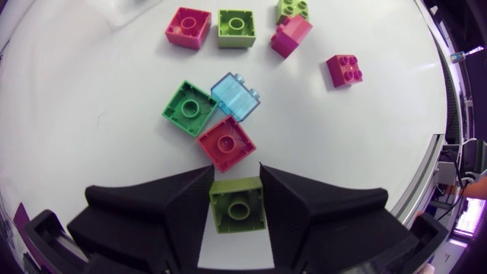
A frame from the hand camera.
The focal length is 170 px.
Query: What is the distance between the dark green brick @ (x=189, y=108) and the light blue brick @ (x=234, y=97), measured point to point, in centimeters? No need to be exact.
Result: 4
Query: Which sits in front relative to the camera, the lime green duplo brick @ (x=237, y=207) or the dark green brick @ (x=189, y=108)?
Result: lime green duplo brick
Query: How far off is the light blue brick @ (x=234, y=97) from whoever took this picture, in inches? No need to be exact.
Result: 5
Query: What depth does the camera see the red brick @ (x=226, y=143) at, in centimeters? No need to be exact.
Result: 13
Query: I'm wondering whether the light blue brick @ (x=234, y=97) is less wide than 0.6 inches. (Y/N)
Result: N
